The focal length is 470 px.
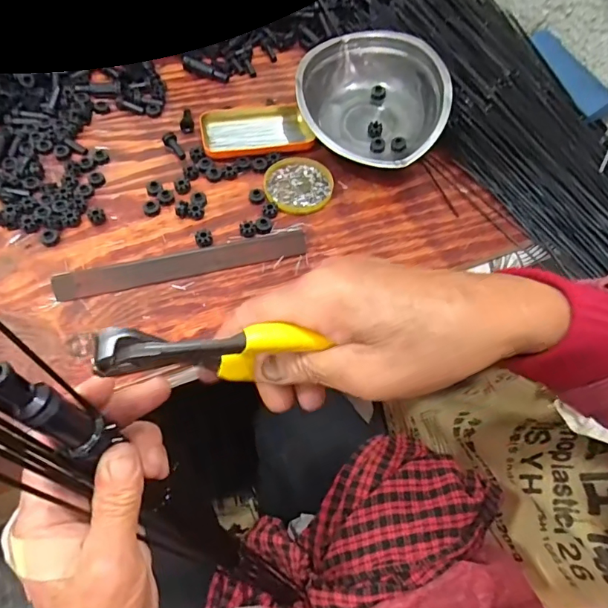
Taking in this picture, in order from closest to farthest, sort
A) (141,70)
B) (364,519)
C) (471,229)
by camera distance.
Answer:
(364,519)
(471,229)
(141,70)

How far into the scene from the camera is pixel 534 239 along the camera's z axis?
570mm

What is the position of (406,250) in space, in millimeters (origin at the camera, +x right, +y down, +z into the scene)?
(119, -63, 545)

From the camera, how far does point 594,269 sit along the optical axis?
0.541 metres

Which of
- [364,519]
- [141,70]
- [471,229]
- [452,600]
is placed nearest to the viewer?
[452,600]

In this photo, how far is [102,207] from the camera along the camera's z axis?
1.822 feet

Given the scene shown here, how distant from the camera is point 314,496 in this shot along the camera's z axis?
57.9cm

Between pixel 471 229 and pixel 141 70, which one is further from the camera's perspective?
pixel 141 70

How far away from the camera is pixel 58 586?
8.66 inches

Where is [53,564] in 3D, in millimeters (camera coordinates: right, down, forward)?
(-120, 125, 224)

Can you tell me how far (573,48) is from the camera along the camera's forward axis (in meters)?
0.692

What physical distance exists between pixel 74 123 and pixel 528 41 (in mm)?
659

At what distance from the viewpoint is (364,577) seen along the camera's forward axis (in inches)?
18.89

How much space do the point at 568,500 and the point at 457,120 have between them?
54.0cm

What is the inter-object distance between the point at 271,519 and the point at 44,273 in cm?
40.6

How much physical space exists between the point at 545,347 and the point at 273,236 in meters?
0.372

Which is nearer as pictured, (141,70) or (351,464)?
(351,464)

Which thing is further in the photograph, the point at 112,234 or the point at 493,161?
the point at 493,161

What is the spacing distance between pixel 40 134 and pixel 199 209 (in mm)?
252

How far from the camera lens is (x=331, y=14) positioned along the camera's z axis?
0.748 meters

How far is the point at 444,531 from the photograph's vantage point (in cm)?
48.9

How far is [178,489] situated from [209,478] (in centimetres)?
7.5

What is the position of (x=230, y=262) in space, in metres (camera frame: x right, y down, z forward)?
(-0.082, -0.047, 0.522)
